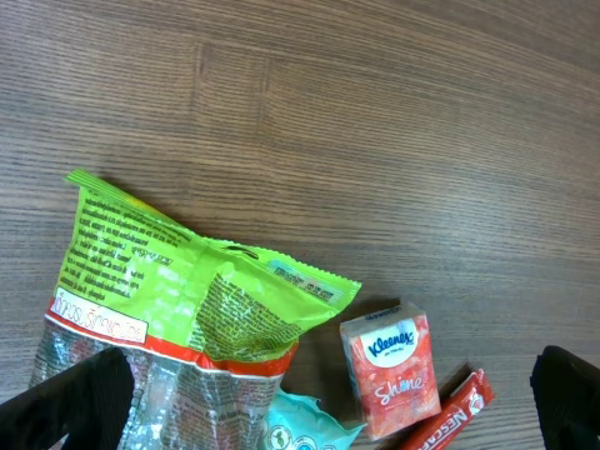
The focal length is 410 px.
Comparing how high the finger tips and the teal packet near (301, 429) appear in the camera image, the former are higher.
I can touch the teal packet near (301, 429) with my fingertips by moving 0.7 inches left, 5.3 inches down and 3.4 inches forward.
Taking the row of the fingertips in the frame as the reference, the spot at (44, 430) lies below it.
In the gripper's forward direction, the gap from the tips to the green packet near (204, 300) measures 3.2 inches.
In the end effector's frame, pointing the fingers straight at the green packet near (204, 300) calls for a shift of 2.3 inches left and 1.6 inches down.
